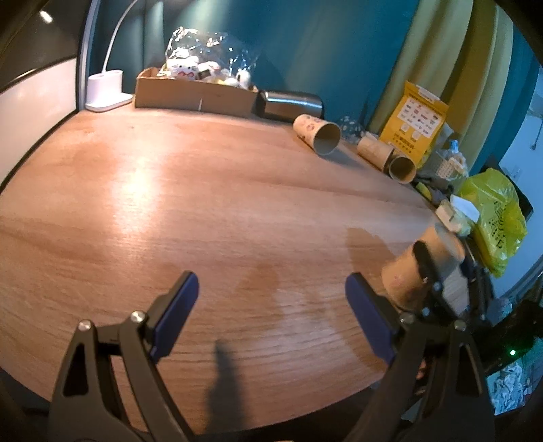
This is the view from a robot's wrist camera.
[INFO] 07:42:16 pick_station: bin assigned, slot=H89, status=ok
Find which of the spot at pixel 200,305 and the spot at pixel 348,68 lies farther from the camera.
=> The spot at pixel 348,68
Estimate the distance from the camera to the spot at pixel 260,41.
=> 32.4cm
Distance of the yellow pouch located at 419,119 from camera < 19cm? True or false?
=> False
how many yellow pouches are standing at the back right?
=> Just one
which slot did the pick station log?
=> H89
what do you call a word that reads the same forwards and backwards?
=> It's called a palindrome.
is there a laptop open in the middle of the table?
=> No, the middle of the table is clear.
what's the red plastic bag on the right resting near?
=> That bag is green, not red
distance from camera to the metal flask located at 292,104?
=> 41.9cm
